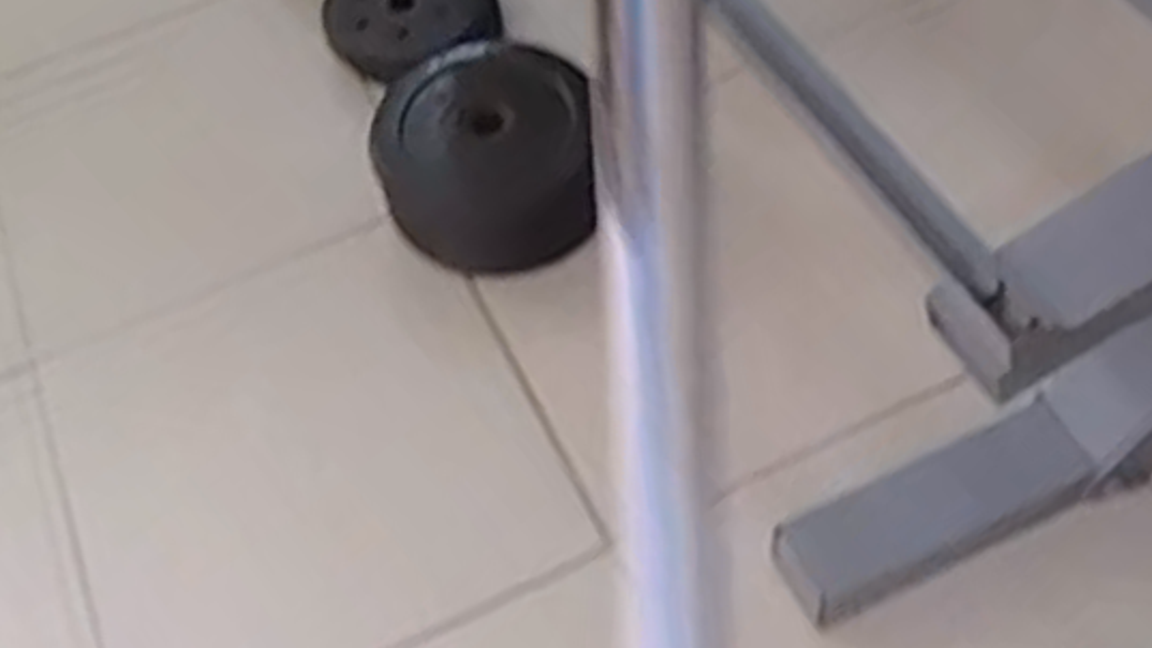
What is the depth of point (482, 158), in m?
1.202
